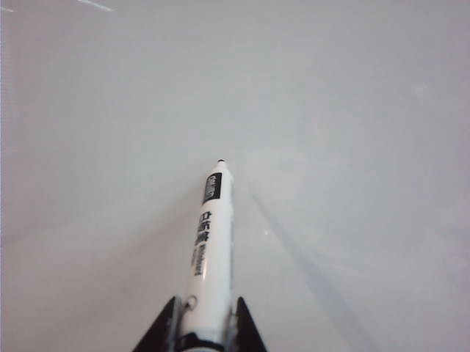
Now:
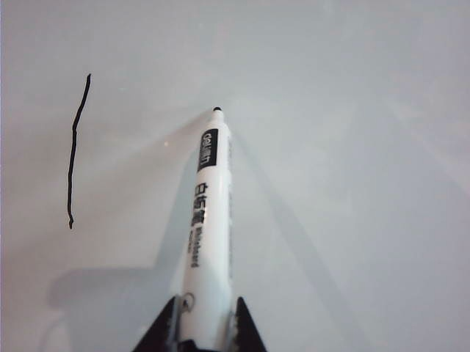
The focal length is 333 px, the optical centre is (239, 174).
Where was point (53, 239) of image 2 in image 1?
hidden
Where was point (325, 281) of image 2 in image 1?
out of view
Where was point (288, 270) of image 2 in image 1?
out of view
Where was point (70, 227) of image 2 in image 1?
hidden
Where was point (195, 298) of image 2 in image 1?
moved
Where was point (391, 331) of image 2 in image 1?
out of view
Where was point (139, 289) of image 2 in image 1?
out of view
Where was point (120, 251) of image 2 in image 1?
out of view
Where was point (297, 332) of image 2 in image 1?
out of view
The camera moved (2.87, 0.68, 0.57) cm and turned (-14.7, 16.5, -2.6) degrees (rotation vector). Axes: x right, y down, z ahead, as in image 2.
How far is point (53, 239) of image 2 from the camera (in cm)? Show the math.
Same point in image 1: hidden, so can't triangulate
Depth ≈ 26.1 cm
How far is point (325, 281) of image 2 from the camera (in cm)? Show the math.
Same point in image 1: out of view, so can't triangulate
Depth ≈ 23.6 cm
